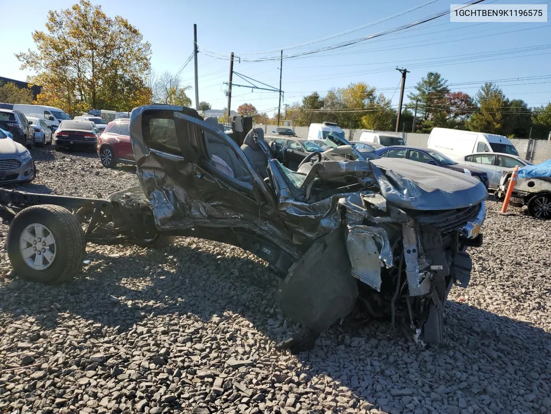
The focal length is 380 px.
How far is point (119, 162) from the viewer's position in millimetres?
13914

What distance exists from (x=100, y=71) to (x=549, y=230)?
36.2 meters

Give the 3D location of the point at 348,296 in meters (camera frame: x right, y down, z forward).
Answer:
(0.60, 0.73, 3.10)

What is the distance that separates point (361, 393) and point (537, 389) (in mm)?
1404

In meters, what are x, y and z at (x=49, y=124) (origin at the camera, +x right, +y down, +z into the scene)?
(-14.67, -5.33, 24.50)

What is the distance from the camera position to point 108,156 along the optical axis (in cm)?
1383

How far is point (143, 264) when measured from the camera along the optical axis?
15.8 ft

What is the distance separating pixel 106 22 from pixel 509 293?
3766cm

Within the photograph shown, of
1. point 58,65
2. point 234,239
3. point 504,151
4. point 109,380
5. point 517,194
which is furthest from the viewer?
point 58,65

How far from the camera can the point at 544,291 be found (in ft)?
16.0

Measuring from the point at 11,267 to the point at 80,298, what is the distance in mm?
1243

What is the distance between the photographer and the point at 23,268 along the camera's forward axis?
4.07 m

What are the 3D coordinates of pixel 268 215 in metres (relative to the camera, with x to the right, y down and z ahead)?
(-0.07, 0.09, 3.83)

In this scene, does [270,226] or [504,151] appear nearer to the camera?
[270,226]

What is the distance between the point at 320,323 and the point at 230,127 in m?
3.27

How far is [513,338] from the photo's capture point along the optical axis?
366cm

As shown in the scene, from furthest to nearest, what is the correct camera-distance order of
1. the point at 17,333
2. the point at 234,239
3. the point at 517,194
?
the point at 517,194
the point at 234,239
the point at 17,333

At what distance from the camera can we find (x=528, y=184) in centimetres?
982

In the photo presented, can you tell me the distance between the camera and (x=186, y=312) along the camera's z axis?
12.1 feet

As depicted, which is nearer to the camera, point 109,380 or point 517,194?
point 109,380

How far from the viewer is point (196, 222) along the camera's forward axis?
4289mm

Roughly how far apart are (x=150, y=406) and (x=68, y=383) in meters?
0.63
